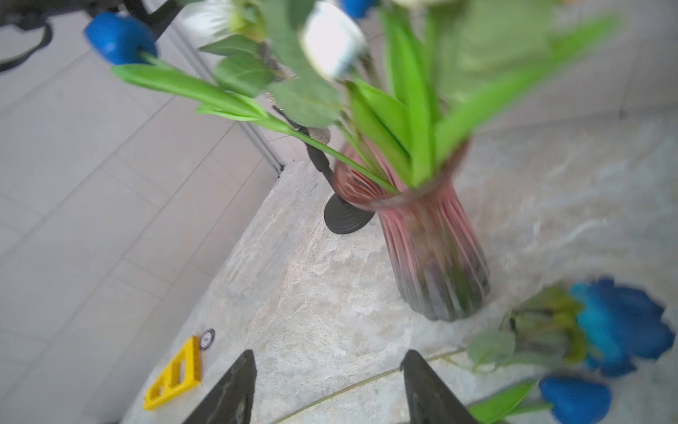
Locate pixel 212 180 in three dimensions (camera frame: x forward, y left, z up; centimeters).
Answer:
(66.3, 32.9, 10.5)

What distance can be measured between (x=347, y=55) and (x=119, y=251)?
620 mm

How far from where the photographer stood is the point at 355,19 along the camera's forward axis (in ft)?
0.46

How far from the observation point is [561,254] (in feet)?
0.89

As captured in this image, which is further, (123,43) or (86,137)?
(86,137)

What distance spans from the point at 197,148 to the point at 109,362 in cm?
49.3

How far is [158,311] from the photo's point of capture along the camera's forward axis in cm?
57.6

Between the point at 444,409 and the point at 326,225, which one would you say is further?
the point at 326,225

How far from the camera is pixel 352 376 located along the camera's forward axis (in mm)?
315

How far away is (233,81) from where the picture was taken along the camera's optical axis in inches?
6.91

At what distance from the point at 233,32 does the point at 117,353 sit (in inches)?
25.86

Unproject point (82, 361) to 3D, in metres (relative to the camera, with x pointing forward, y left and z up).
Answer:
(0.480, 0.503, -0.265)

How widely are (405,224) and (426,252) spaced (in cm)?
4.0

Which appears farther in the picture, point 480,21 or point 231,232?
point 231,232

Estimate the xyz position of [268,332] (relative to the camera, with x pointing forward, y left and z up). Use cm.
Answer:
(42.9, 11.1, -18.7)

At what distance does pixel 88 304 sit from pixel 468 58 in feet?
2.33

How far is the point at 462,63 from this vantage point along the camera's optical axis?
4.02 inches

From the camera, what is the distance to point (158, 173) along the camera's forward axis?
56.8 cm

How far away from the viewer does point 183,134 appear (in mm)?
604

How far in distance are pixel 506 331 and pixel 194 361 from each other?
19.98 inches

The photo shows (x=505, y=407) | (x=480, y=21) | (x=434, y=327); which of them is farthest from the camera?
(x=434, y=327)

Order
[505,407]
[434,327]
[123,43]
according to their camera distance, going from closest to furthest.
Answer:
[123,43], [505,407], [434,327]

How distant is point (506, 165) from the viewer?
364 millimetres
